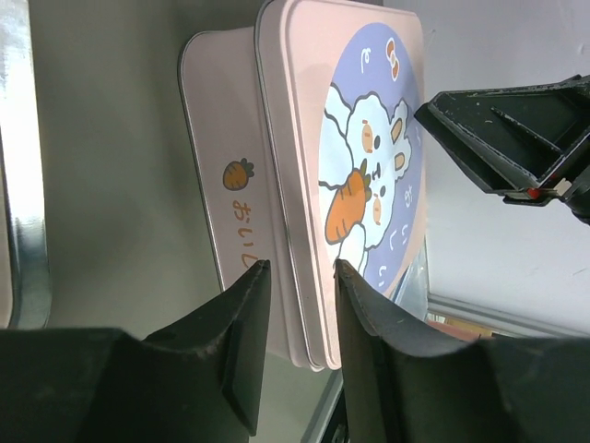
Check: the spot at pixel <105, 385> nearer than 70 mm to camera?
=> yes
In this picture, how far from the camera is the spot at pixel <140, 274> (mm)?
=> It's about 153 mm away.
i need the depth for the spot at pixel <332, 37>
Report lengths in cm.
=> Maybe 14.9 cm.
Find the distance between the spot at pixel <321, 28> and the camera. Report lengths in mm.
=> Roughly 142 mm from the viewpoint.
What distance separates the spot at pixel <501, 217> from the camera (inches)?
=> Looks like 20.9 in.
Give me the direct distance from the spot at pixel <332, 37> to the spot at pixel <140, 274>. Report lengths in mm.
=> It's about 128 mm.
